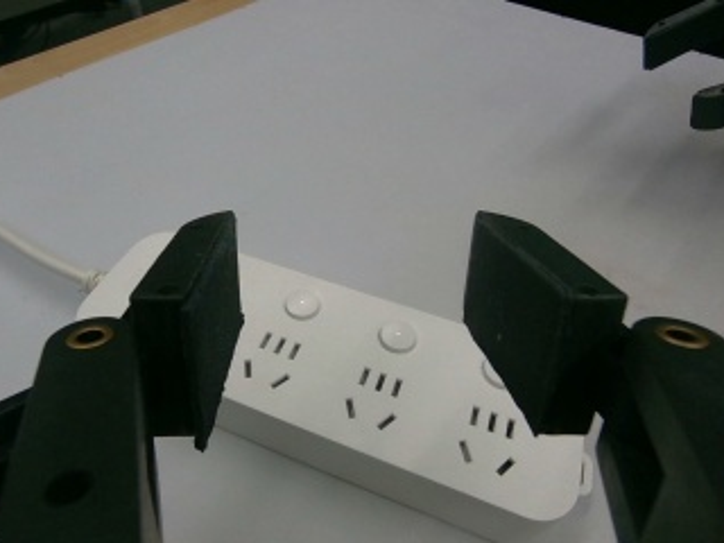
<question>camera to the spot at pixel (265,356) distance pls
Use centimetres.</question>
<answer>Around 19.3 cm.</answer>
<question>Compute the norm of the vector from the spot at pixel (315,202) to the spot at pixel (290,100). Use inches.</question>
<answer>I get 4.8 in.</answer>
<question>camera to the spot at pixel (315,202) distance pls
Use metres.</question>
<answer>About 0.301 m from the camera.</answer>
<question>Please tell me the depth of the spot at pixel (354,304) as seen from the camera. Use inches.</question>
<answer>The depth is 8.4 in.</answer>
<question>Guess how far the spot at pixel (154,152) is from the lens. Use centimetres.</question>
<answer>It's roughly 32.6 cm from the lens.</answer>
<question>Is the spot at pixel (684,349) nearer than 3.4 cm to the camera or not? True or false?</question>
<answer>False</answer>
